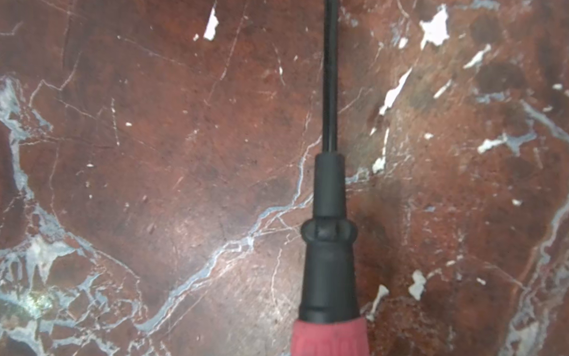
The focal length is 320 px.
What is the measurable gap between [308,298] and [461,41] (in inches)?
3.64

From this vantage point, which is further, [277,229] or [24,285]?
[24,285]

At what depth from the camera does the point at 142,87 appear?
0.139 meters

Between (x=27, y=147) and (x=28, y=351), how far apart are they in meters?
0.082

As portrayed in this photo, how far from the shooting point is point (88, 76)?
0.483ft

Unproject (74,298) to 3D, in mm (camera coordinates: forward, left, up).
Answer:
(142, 86, -48)

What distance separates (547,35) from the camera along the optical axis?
0.095 metres

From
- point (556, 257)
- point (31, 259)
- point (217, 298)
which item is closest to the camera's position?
point (556, 257)

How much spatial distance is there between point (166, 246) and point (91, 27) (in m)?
0.092

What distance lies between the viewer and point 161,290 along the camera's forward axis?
0.427 ft

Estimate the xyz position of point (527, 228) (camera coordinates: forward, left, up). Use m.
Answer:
(0.093, -0.079, -0.015)

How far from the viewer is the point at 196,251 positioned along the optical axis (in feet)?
0.416

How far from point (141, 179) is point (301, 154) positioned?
0.066 meters

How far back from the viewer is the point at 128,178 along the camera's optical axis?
0.138 m

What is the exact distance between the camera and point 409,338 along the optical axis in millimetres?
101

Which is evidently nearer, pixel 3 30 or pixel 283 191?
pixel 283 191

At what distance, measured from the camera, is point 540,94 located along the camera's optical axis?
95 mm
